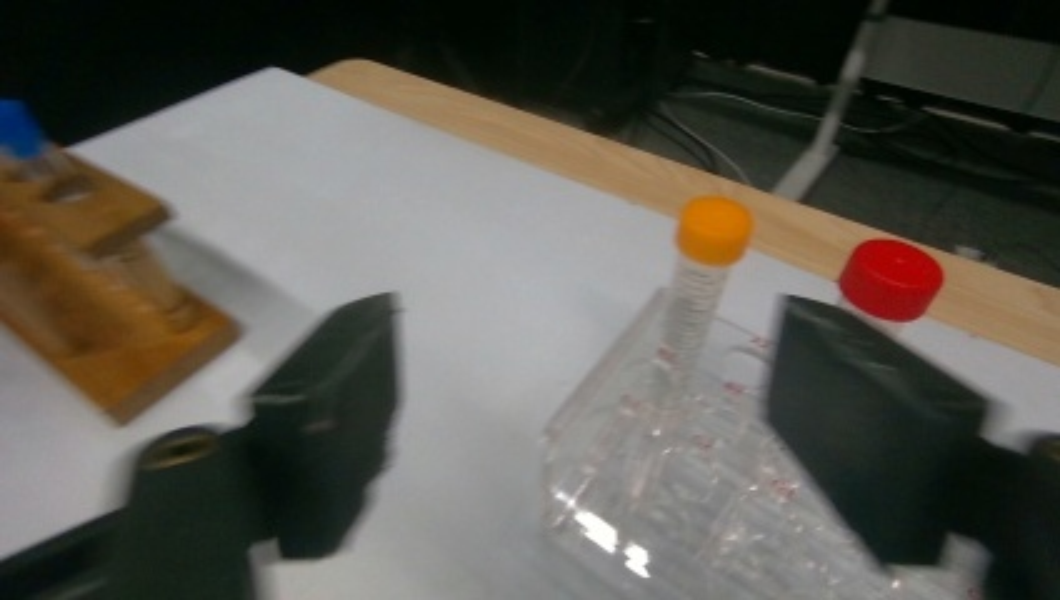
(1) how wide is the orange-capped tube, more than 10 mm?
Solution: Yes
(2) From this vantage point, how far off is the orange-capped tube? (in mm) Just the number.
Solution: 155
